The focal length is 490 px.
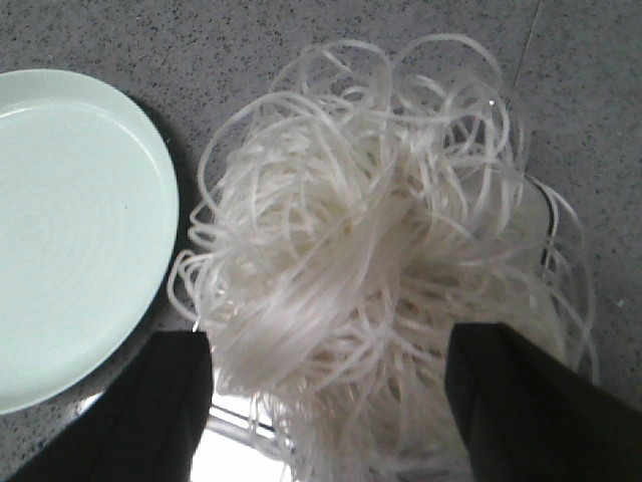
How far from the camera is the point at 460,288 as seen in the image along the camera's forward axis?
0.584 feet

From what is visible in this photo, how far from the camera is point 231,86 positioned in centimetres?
29.1

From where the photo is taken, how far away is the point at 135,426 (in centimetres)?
7.7

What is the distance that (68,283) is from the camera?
260 mm

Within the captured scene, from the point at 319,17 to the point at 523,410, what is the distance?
0.274 meters

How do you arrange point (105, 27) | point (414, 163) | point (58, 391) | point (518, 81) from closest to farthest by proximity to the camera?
point (414, 163) < point (58, 391) < point (518, 81) < point (105, 27)

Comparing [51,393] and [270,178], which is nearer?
[270,178]

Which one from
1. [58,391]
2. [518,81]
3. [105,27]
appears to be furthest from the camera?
[105,27]

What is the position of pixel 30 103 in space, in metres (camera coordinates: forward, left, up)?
(0.289, 0.167, 0.073)

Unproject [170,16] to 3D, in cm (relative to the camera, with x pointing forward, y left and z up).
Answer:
(30.8, 9.2, 13.2)

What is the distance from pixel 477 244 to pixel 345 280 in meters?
0.057

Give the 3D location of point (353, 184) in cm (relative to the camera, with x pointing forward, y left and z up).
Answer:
(17.3, -1.3, 1.6)

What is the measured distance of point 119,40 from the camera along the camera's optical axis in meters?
0.305

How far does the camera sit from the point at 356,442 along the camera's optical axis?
0.569ft

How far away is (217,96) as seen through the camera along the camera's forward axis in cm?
29.0

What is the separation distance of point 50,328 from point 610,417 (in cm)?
25.4

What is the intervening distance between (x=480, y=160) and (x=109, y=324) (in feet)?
0.630

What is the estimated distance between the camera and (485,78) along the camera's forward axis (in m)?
0.285

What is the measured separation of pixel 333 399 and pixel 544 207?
131 mm

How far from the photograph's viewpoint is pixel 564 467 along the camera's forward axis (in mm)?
69

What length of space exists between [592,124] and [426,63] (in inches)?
3.80

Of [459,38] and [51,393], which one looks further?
[459,38]

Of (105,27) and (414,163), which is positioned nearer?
(414,163)
